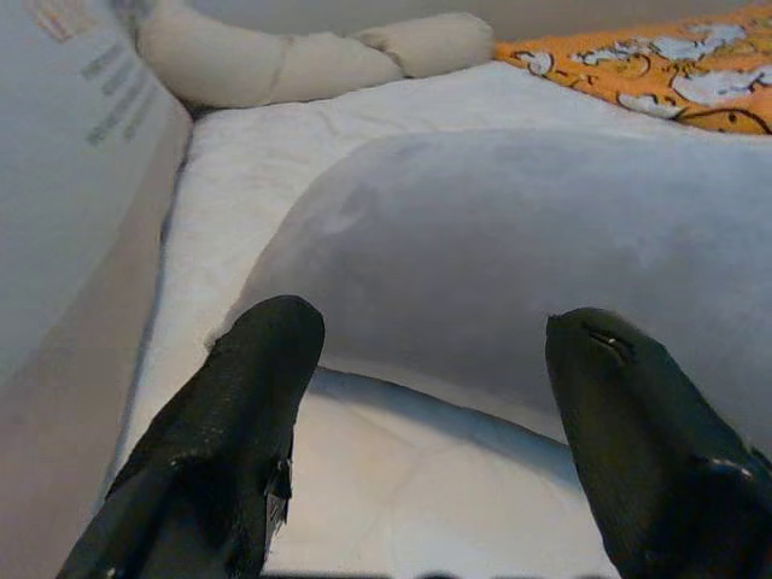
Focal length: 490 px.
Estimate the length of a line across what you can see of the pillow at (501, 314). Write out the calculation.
Actual size ≈ 17.1 cm
Endpoints: (495, 415), (513, 132)
Size in pixels = sqrt((513 - 495)^2 + (415 - 132)^2) = 284 px
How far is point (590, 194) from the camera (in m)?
0.257
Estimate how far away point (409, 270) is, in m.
0.267
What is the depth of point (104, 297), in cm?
34.8
